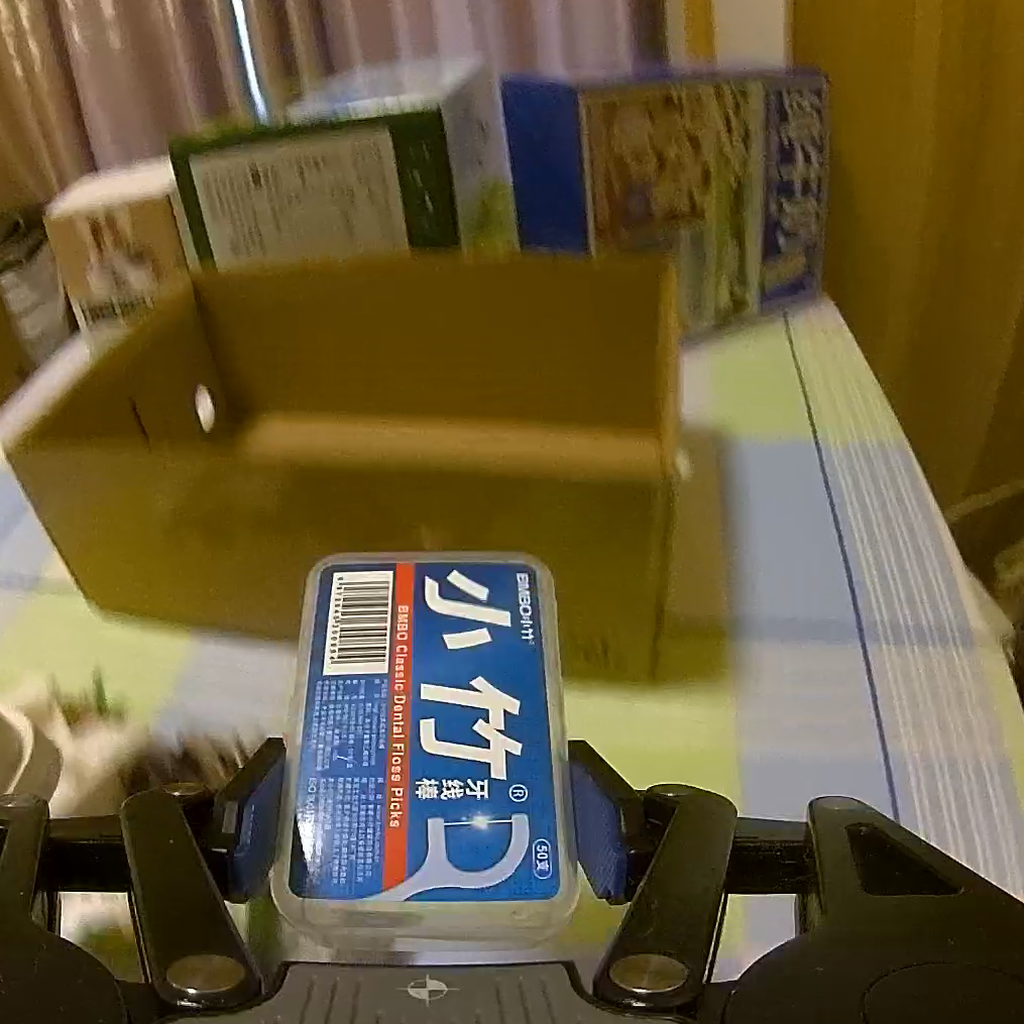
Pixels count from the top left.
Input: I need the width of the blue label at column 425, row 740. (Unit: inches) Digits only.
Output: 1.7
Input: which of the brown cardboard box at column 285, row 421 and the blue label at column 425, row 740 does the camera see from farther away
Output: brown cardboard box
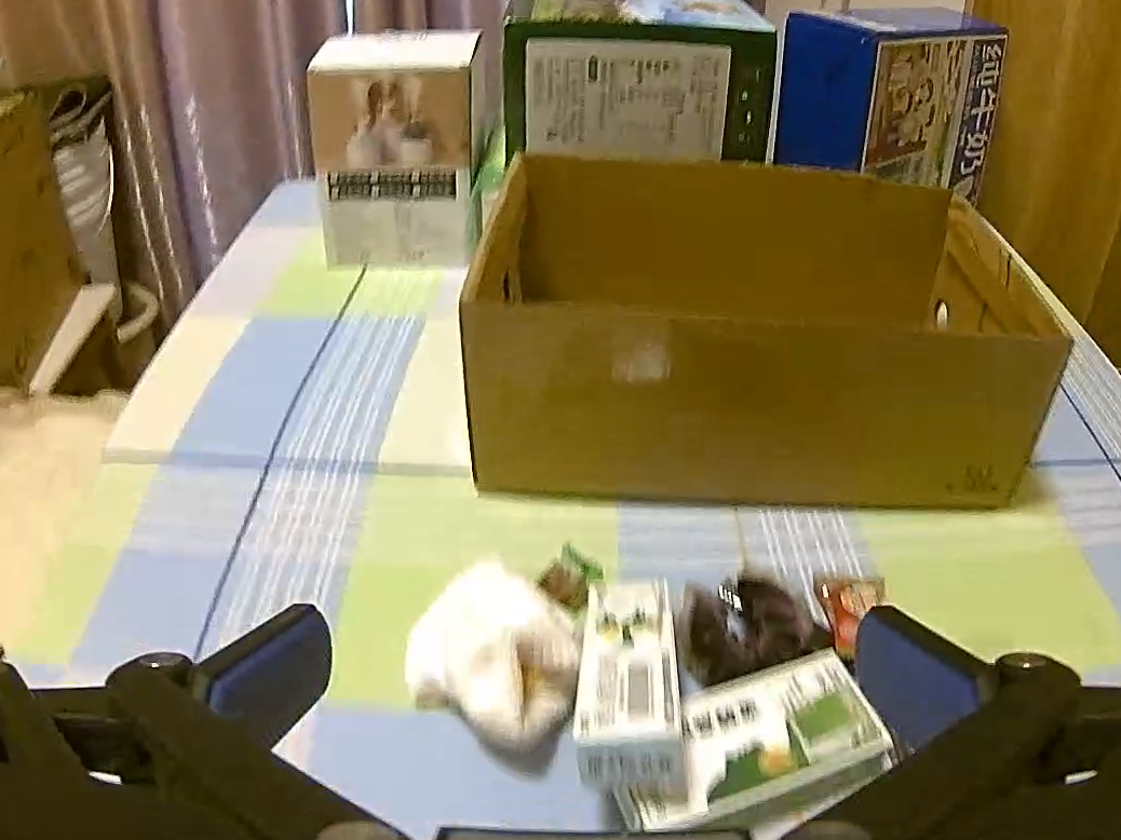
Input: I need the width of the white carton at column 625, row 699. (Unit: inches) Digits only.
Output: 1.5
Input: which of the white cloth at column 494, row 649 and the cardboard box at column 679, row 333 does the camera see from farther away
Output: cardboard box
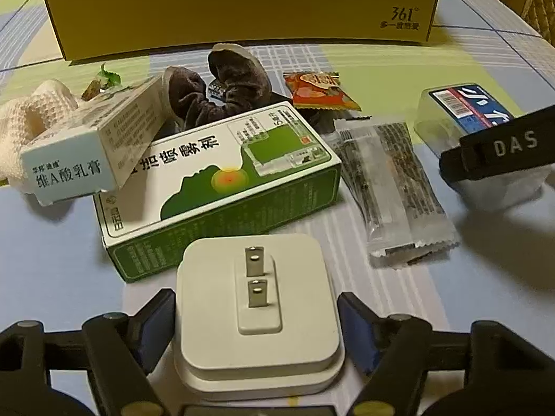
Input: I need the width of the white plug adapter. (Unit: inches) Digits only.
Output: 2.2
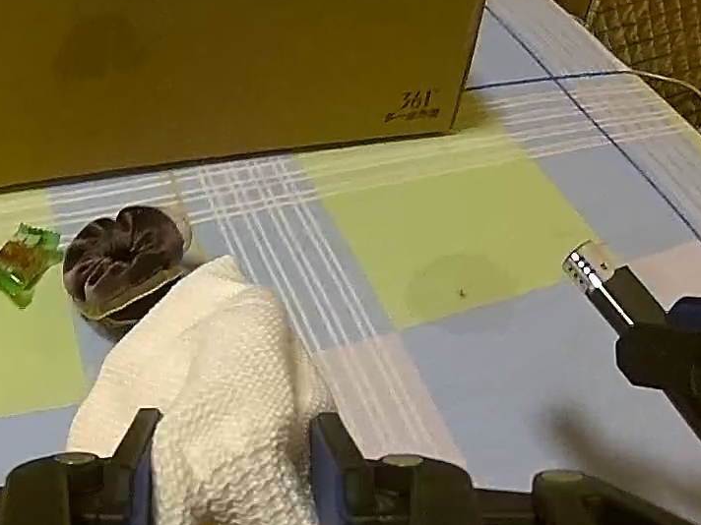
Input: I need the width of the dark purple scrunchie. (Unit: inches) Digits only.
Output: 2.3
